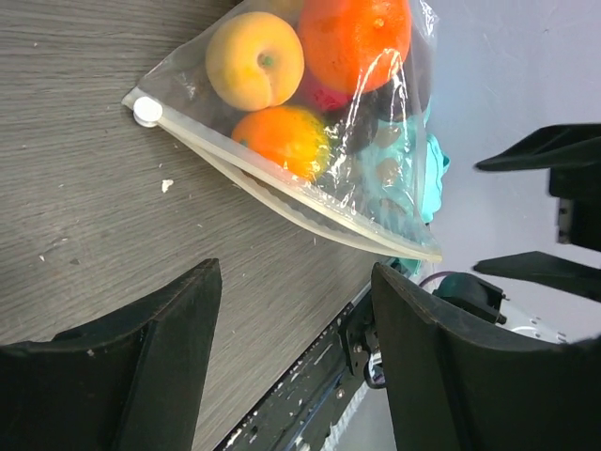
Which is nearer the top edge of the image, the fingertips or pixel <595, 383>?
The fingertips are closer to the top edge than pixel <595, 383>.
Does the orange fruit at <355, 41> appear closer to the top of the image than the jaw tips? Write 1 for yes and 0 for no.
1.
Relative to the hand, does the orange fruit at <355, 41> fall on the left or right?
Right, as far as I can tell.
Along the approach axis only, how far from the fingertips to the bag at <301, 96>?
Still 142 mm.
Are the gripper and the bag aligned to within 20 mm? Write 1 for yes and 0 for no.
1
